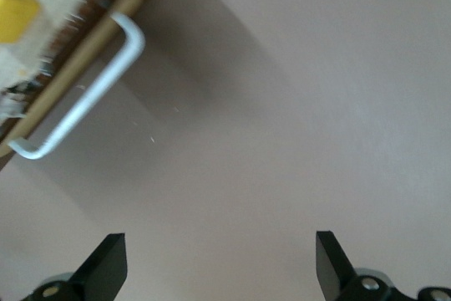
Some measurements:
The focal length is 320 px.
If you reflected this image in a mirror held along its side edge, would the reflection show the small bright yellow block seen at x=5, y=9 to the right or left of the handle? Return JSON. -> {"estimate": "right"}
Copying the photo's arrangement of the small bright yellow block seen at x=5, y=9 and the handle onto a shelf, which side would the handle occupy, right or left? Return JSON. -> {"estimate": "right"}
